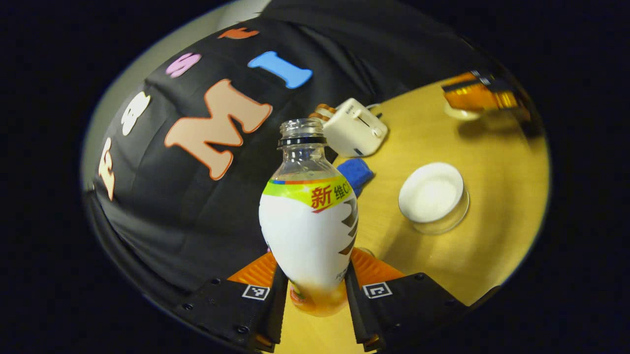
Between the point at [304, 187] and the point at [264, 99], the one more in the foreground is the point at [304, 187].
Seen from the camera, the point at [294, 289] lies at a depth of 0.097 m.
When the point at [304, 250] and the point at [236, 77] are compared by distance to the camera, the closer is the point at [304, 250].
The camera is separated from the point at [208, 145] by 0.444 m.
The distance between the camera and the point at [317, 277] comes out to 0.084 m.
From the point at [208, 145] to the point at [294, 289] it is 0.556 m.
